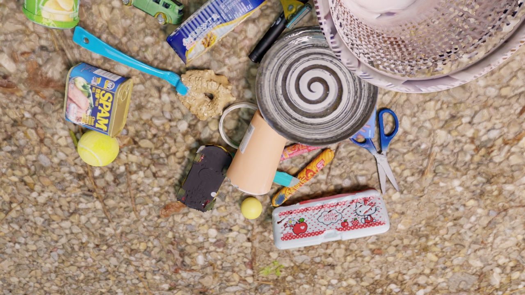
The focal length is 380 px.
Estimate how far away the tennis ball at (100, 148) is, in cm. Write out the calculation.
Edges: (77, 148), (119, 148)
Real span ≈ 7.2 cm
Apparent span = 119 - 77 = 42 px
Distance = focal length * real span / apparent span = 380 * 7.2 / 42 = 65.1 cm
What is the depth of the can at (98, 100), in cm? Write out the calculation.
Edges: (65, 88), (128, 110)
Real span ≈ 10.8 cm
Apparent span = sqrt((128 - 65)^2 + (110 - 88)^2) = 67 px
Distance = focal length * real span / apparent span = 380 * 10.8 / 67 = 61.3 cm
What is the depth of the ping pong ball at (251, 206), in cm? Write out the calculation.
Edges: (251, 197), (251, 219)
Real span ≈ 4.2 cm
Apparent span = 219 - 197 = 22 px
Distance = focal length * real span / apparent span = 380 * 4.2 / 22 = 72.5 cm
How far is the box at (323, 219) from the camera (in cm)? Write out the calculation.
Edges: (272, 228), (386, 209)
Real span ≈ 20.6 cm
Apparent span = sqrt((386 - 272)^2 + (228 - 209)^2) = 116 px
Distance = focal length * real span / apparent span = 380 * 20.6 / 116 = 67.5 cm
